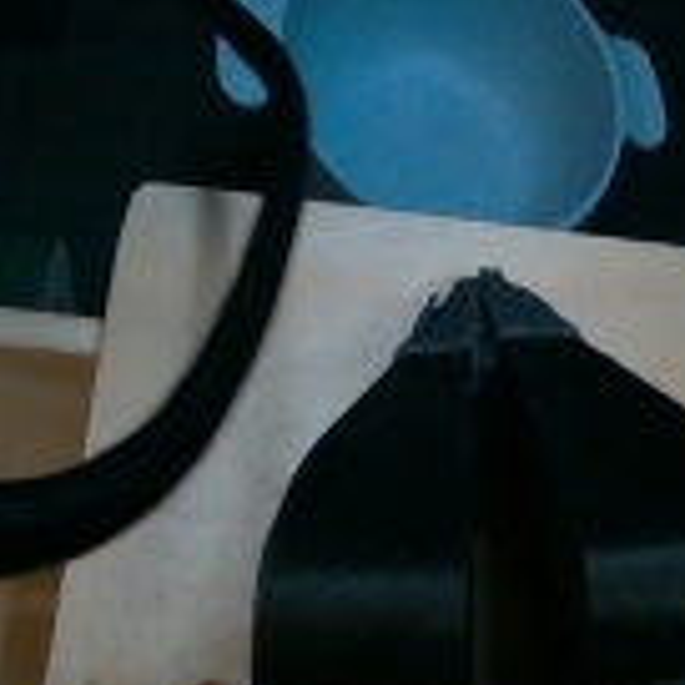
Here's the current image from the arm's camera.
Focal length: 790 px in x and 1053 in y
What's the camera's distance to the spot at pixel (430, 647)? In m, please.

Roughly 0.073 m.

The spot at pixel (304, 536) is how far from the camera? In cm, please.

Roughly 7.9 cm.

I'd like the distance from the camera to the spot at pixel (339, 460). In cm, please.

Roughly 9.0 cm.

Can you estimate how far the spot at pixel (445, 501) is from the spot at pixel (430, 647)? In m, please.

Roughly 0.012 m.

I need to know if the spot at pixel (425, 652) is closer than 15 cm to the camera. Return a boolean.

True

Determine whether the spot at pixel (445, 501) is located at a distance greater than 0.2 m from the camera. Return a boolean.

False

